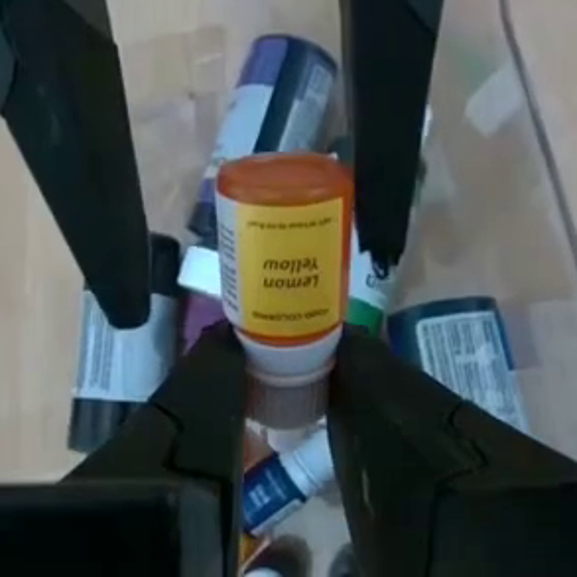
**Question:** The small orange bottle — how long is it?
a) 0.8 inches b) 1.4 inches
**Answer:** b

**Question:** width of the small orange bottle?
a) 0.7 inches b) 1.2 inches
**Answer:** a

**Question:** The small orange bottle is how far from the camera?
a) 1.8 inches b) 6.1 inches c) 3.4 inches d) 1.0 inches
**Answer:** c

